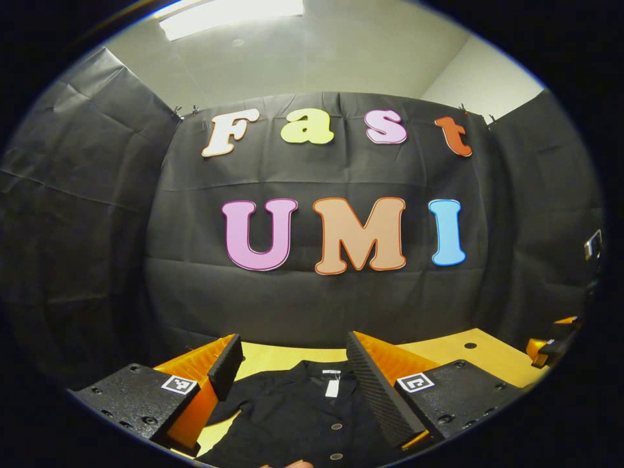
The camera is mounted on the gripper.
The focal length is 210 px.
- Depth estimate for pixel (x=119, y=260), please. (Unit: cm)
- 51.1 centimeters
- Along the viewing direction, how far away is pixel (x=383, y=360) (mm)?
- 94 millimeters
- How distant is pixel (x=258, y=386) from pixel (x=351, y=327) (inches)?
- 15.3 inches
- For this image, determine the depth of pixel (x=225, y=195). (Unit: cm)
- 74.7 centimeters
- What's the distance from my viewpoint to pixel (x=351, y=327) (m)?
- 0.642 meters
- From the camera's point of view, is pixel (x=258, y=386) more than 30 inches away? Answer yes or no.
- no
